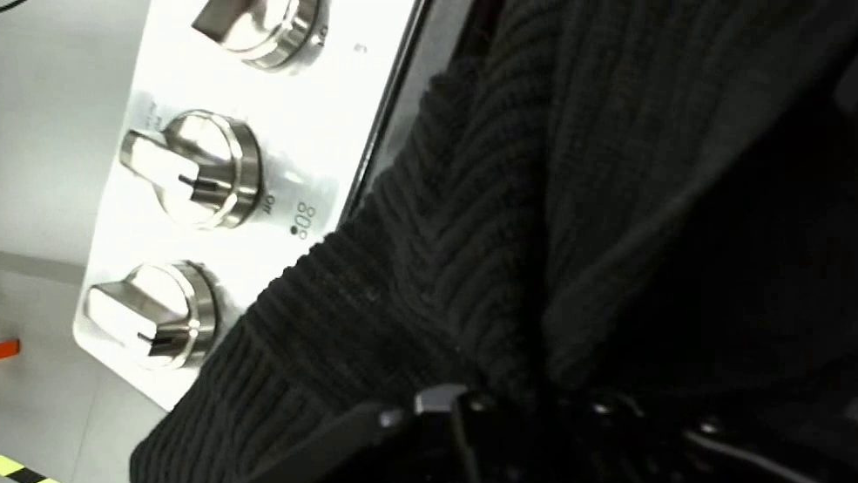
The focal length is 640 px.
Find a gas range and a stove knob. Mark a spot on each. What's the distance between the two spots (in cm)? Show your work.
Gas range: pixel (280, 81), depth ≈ 26.6 cm
Stove knob: pixel (260, 29), depth ≈ 24.8 cm
Offset across the image ≈ 1.5 cm
Depth offset = 26.6 − 24.8 = 1.8 cm
Distance = √(offset across the image² + depth offset²) = √(1.5² + 1.8²) = 2.3 cm
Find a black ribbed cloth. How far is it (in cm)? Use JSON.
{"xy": [582, 133], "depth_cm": 14.8}
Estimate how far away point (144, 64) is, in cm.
29.8
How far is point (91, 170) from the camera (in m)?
1.387
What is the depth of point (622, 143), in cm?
14.6
